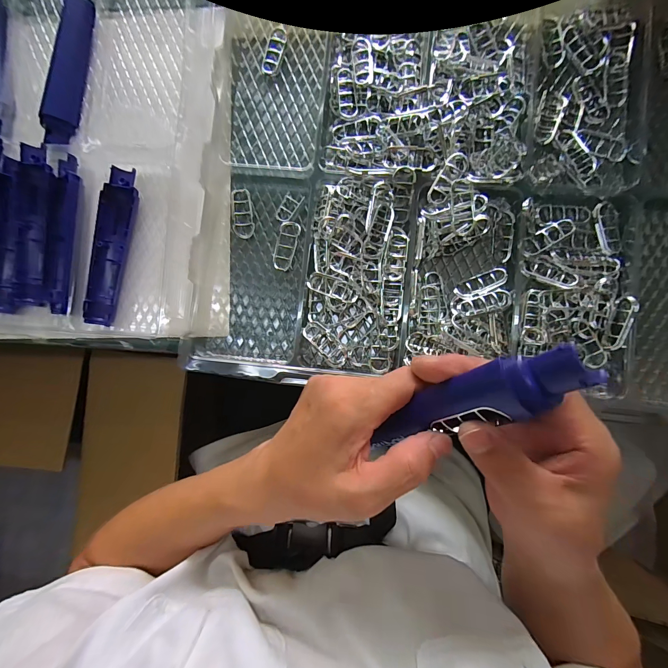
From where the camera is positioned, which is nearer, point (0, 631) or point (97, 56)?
point (0, 631)

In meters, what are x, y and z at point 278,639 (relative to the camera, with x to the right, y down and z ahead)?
(-0.040, 0.219, 0.238)

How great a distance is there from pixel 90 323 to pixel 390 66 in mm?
418

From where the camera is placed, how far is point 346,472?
0.194m

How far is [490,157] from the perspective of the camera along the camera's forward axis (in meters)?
0.324

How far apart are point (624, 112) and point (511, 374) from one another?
37.5 cm

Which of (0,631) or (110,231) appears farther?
(110,231)

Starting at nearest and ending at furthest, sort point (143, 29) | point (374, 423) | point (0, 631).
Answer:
point (374, 423) → point (0, 631) → point (143, 29)

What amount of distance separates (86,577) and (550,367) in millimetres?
371

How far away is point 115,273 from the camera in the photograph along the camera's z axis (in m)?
0.364

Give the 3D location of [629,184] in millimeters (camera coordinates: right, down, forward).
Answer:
(294, -149, 330)

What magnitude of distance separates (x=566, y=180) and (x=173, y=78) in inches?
17.25

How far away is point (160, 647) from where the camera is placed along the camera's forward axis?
0.207m

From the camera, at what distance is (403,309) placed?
1.071 feet

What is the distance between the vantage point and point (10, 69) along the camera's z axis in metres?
0.388

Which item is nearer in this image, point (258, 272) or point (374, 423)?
point (374, 423)

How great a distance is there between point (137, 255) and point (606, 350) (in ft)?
1.620

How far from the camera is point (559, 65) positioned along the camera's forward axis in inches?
13.53

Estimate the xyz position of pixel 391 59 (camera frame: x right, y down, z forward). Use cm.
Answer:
(6.1, -29.1, 35.2)

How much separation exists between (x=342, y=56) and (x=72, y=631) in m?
0.544

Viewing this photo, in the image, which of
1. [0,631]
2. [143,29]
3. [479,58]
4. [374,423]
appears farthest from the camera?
[143,29]

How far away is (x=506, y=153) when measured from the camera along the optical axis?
326 millimetres

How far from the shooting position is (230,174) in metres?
0.364
